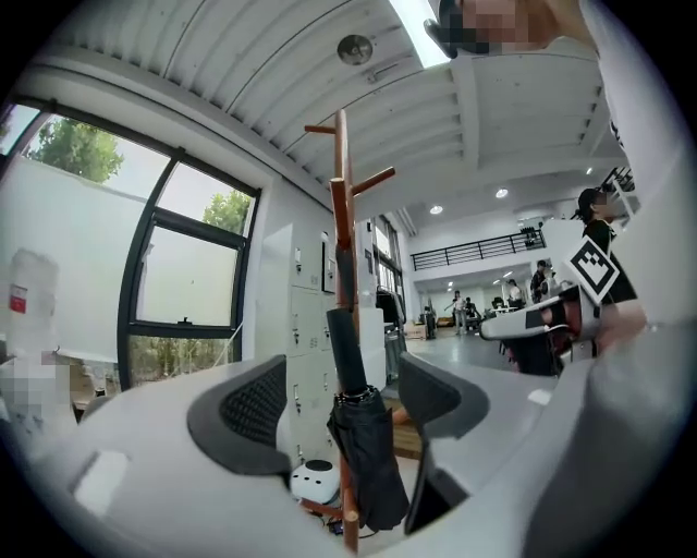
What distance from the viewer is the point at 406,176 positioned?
201.5cm

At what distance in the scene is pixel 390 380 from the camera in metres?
2.024

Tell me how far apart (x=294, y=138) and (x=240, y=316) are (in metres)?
1.867

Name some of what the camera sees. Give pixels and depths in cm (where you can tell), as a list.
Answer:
- umbrella (365, 448)
- coat rack (343, 219): 20.0 cm

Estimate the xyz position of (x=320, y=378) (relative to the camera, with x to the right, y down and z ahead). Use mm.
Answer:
(-199, 755, 1093)

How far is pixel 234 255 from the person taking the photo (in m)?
1.373

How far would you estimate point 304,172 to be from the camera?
183.4 cm

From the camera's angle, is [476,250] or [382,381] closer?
[382,381]

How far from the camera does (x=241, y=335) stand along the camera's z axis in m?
1.281

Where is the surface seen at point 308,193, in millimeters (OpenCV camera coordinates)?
(-503, -1081, 1964)

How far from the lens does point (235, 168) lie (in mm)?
1299

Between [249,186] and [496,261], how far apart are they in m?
7.125

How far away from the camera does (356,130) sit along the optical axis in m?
1.353

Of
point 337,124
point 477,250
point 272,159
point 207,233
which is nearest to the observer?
point 337,124

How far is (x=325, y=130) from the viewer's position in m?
0.330

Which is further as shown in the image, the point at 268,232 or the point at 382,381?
the point at 382,381

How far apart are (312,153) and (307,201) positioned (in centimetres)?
59.5

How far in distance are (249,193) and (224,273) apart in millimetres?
960
